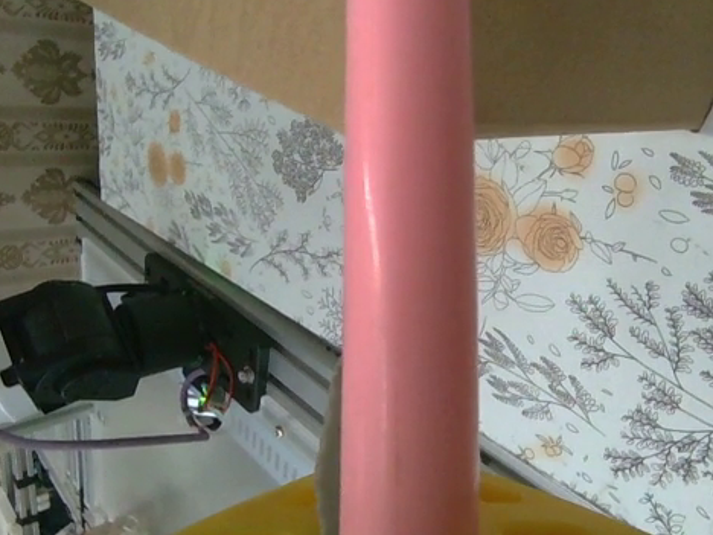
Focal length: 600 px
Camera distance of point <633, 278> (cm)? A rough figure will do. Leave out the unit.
24

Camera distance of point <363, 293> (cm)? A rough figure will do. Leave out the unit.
5

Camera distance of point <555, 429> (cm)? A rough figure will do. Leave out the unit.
28

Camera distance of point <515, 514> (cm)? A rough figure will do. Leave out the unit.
7

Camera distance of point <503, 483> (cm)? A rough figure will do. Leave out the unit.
8

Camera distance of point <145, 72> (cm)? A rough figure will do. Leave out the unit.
54

